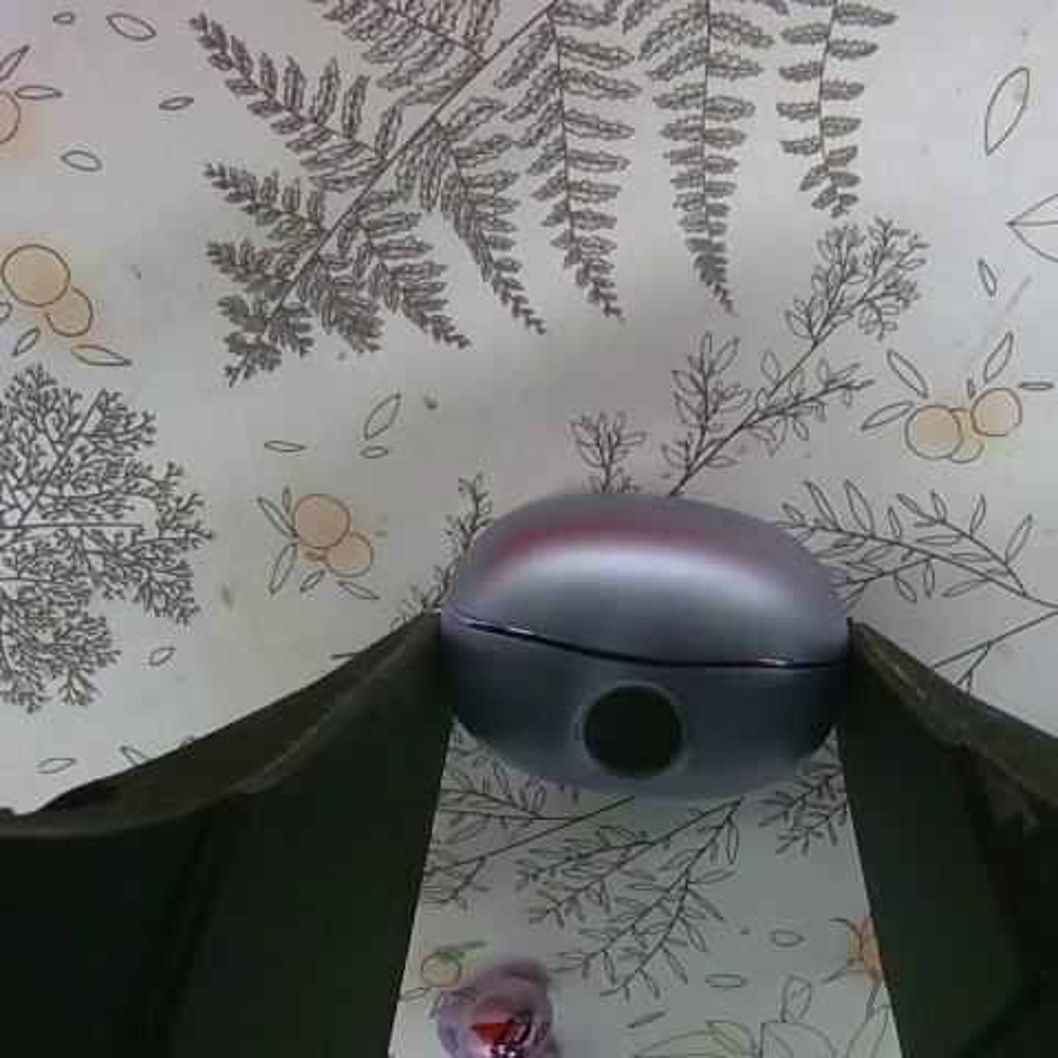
Question: What gripper opening do I need for the charging case? I need it in mm.
Answer: 59 millimeters.

Question: What is the depth value of the charging case? I need it in mm.
Answer: 122 millimeters.

